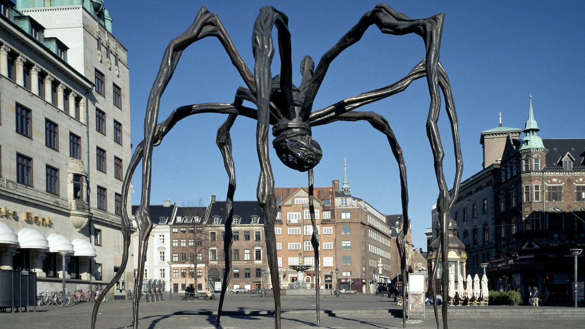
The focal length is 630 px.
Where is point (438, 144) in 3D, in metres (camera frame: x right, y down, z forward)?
(1.74, -0.24, 7.48)

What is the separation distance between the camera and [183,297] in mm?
51906

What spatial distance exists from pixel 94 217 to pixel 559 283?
47.2 meters

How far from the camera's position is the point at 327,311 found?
2012cm

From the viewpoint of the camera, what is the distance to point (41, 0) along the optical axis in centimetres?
5066

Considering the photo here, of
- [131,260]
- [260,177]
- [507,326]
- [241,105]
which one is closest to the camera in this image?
[260,177]

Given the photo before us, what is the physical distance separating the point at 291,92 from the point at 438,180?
8.10ft

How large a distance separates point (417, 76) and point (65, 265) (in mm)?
36505

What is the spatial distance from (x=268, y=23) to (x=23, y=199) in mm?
35472

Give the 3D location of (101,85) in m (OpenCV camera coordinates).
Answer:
(-16.13, -6.69, 53.22)

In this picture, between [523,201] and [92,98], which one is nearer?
[92,98]

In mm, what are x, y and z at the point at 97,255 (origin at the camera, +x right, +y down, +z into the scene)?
(-15802, 7355, 51156)

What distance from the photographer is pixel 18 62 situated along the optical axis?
39750 millimetres

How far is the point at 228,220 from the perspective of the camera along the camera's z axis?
11.3 metres

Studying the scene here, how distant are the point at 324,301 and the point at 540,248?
29.7 m

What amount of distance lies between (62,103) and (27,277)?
20.3m

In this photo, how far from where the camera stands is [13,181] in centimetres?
3781

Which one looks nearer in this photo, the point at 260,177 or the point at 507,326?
the point at 260,177

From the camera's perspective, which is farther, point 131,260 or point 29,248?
point 131,260

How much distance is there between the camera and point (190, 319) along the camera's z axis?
17.6 metres

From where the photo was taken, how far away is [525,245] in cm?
6881

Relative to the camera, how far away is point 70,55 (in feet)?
162

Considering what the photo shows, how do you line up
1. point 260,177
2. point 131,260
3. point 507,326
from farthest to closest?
point 131,260
point 507,326
point 260,177
